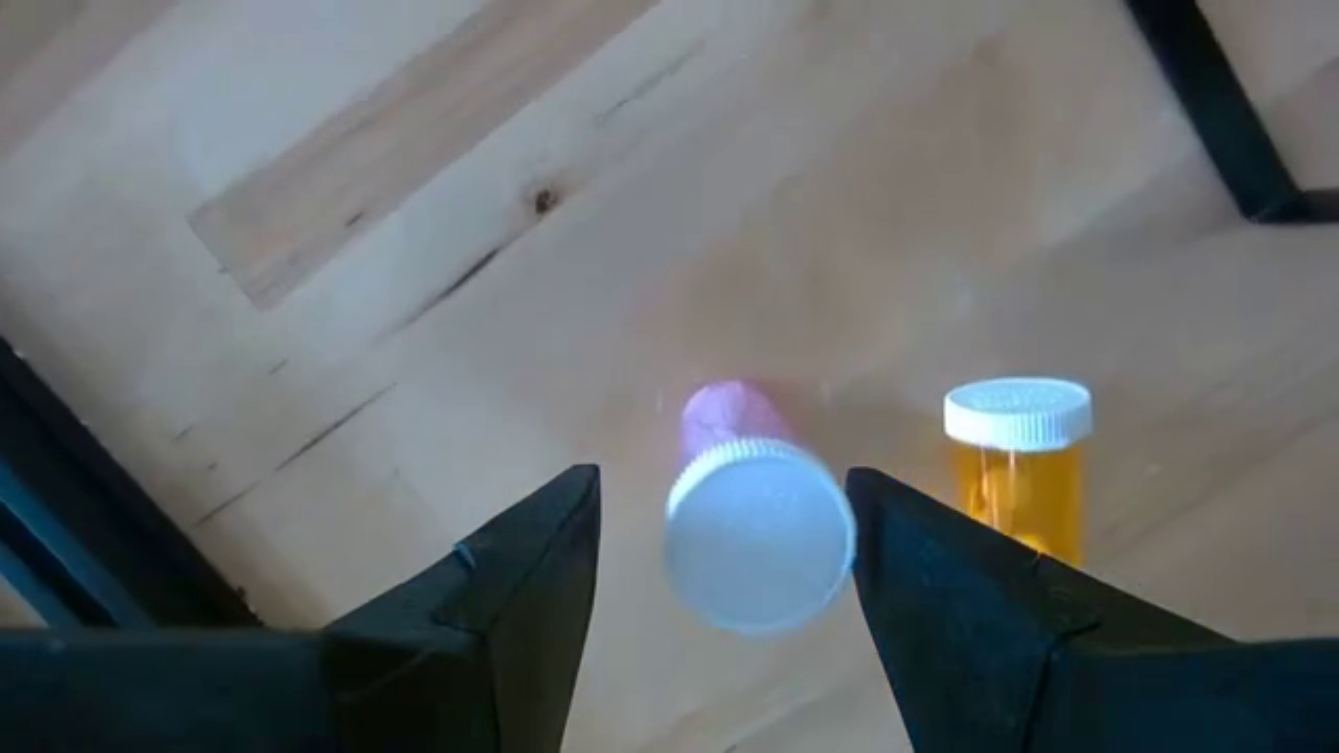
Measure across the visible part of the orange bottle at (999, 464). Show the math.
True size ~ 2.6 cm
Opposite edges: (954, 461), (1081, 472)
Size in the image = sqrt((1081 - 954)**2 + (472 - 461)**2) = 127 px
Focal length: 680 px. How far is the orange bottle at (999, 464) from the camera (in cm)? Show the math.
Distance = focal length * true size / size in the image = 680 * 2.6 / 127 = 13.9 cm
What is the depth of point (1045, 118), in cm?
13.8
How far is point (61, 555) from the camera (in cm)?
14.3
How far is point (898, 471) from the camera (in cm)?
15.4
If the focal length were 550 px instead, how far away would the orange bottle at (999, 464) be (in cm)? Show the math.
Distance = focal length * true size / size in the image = 550 * 2.6 / 127 = 11.3 cm
